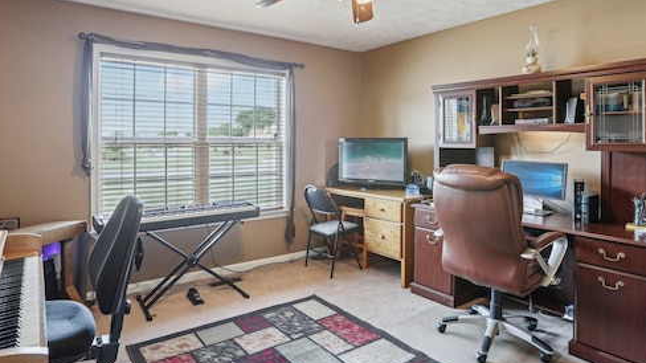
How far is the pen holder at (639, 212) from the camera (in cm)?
243.8
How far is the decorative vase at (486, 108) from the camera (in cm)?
320.1
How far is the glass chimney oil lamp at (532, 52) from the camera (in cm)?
297.1
